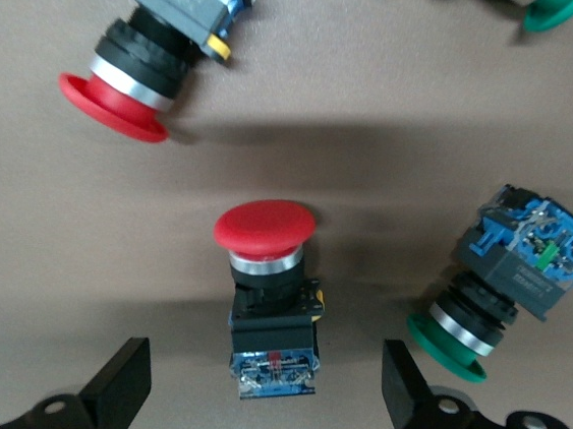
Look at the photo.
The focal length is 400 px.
Question: Check whether the red-capped button at (266, 286) sits less than 5 centimetres away from the jaw tips. Write 1 for yes and 0 for no.
Answer: 1

